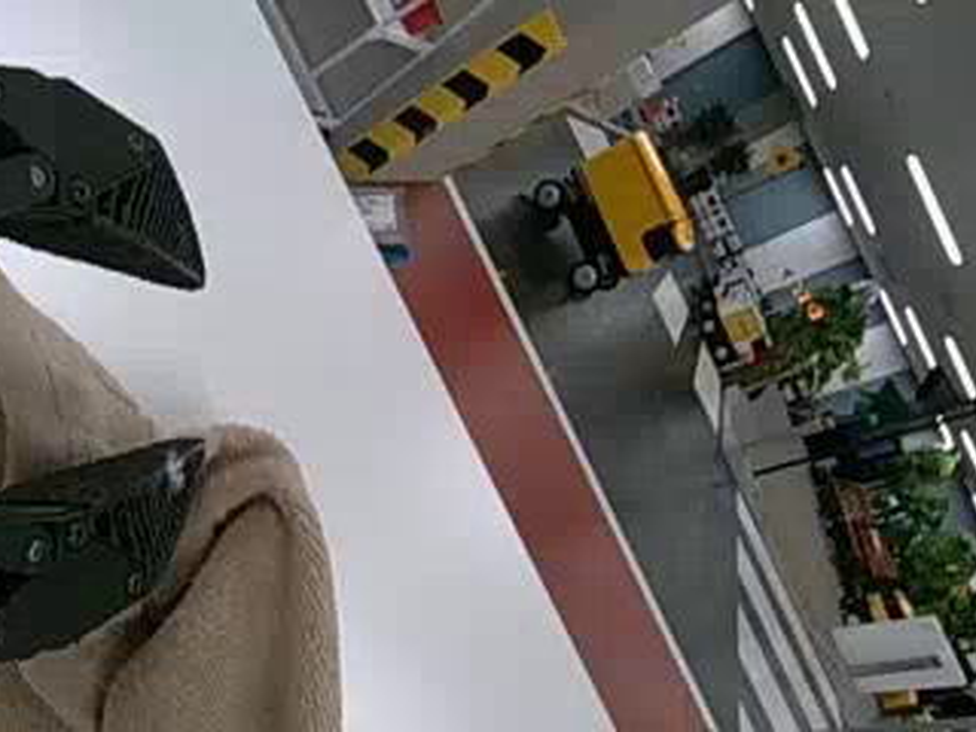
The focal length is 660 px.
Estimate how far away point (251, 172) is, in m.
0.401
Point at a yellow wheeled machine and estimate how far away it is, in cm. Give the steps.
Position in the image: (620, 202)
Opposite edges: (586, 162), (639, 268)
Apparent span = √((639 - 586)² + (268 - 162)²) = 119 px
Real span ≈ 68.9 cm
Depth = focal length · real span / apparent span = 660 · 68.9 / 119 = 382.1 cm
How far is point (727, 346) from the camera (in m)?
8.474
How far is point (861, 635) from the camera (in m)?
6.549
